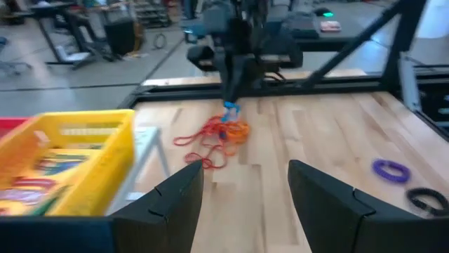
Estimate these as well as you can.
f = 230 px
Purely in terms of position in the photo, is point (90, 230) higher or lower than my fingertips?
lower
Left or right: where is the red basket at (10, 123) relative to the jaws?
left
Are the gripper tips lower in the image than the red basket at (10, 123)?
yes
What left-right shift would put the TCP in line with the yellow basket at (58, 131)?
19.8 cm to the left
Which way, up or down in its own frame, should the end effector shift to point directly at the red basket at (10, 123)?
down
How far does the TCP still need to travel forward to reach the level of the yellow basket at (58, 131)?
13.8 cm
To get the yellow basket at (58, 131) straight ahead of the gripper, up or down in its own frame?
down
